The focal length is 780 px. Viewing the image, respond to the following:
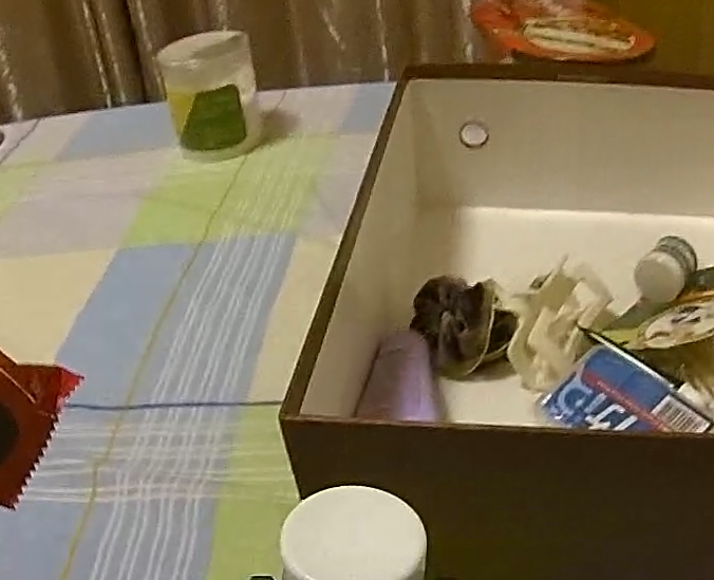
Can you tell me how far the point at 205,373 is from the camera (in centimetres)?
47.0

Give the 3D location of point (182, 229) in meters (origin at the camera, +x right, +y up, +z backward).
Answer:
(-0.136, 0.049, -0.610)

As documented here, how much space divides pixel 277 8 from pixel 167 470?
4.687 ft

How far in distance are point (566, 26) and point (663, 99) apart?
174 mm

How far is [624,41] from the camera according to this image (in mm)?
608

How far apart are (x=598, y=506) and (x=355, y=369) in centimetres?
14.2

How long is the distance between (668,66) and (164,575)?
72.0 cm

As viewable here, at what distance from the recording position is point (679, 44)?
77.1cm

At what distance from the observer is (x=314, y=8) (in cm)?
163.2

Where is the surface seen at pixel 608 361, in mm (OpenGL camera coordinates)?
(124, -33, -376)

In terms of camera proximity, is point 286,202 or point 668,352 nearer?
point 668,352

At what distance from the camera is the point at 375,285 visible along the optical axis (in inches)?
16.29

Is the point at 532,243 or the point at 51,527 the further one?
the point at 532,243

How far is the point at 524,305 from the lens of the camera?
43.0 centimetres

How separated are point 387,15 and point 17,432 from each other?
1527 mm

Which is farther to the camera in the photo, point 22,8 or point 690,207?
point 22,8

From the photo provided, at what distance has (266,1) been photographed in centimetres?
163.0

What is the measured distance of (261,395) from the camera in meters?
0.450

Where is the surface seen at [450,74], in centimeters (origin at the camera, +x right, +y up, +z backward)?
(6.3, 14.9, -52.6)

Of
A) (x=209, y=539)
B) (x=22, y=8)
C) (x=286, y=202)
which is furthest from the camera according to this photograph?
(x=22, y=8)

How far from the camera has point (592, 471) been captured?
0.254 metres

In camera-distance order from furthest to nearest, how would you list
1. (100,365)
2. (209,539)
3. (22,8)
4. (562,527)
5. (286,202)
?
1. (22,8)
2. (286,202)
3. (100,365)
4. (209,539)
5. (562,527)

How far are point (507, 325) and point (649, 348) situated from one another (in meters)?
0.079
